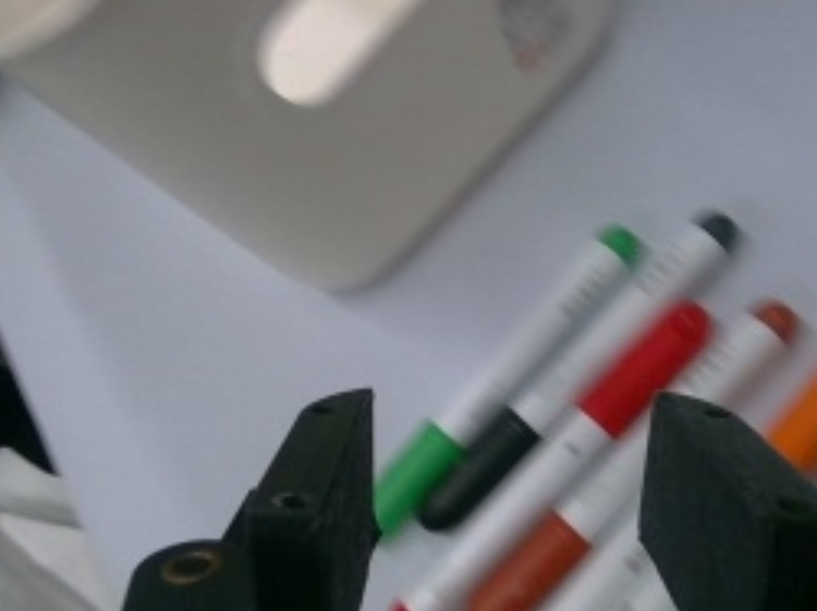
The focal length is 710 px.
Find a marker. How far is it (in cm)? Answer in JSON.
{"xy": [678, 269], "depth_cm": 22.1}
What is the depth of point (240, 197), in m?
0.216
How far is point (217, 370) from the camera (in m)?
0.306
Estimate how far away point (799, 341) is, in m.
0.212
